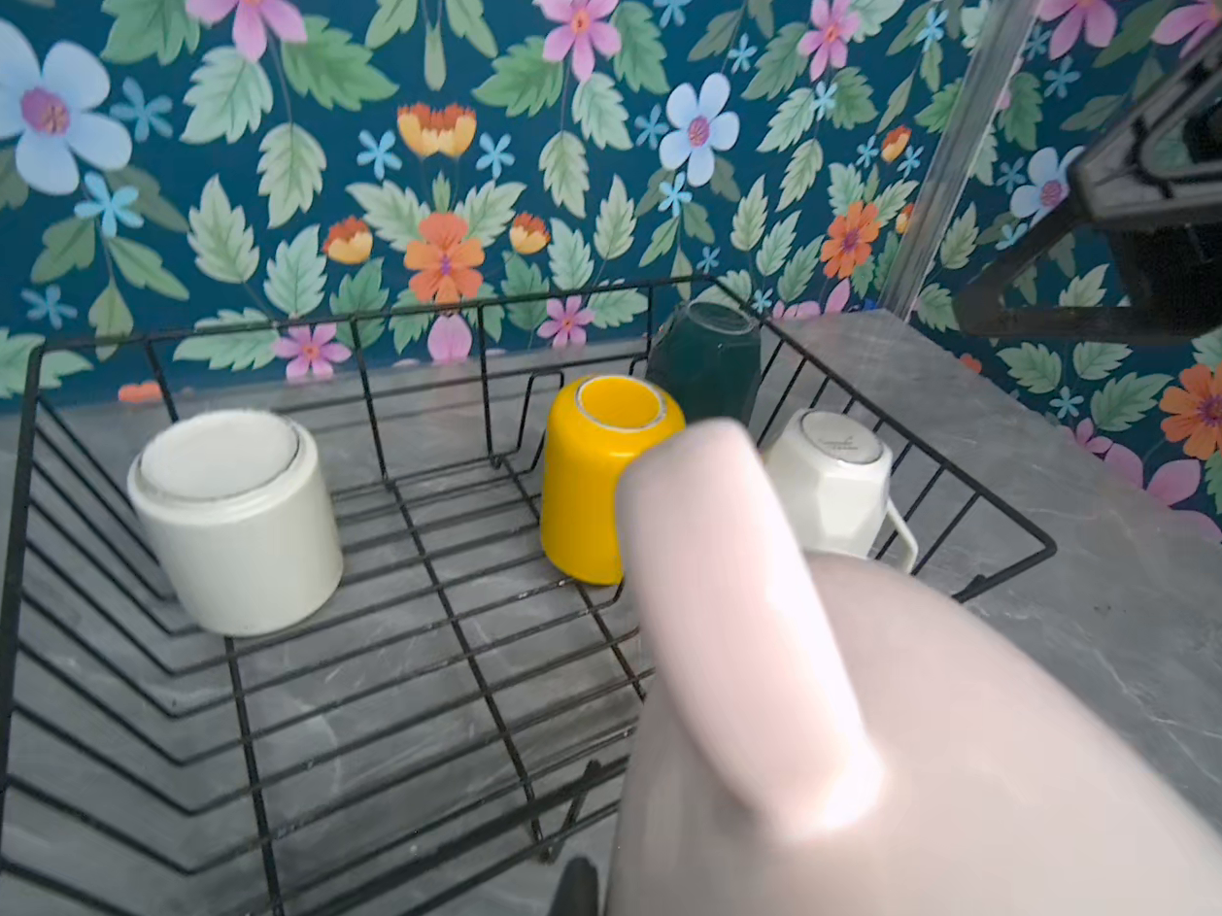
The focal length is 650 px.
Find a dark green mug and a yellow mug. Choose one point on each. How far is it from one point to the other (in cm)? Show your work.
Dark green mug: at (706, 353), depth ≈ 41.5 cm
Yellow mug: at (616, 417), depth ≈ 36.6 cm
Difference across the image ≈ 7.2 cm
Depth difference = 41.5 - 36.6 = 4.9 cm
Total distance = √(difference across the image² + depth difference²) = √(7.2² + 4.9²) = 8.7 cm
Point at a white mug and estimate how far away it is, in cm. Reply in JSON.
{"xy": [830, 461], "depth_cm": 33.7}
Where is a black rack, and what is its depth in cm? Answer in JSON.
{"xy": [240, 801], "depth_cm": 30.4}
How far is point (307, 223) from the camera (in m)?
0.52
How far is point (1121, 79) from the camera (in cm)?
63.5
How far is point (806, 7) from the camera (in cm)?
60.1
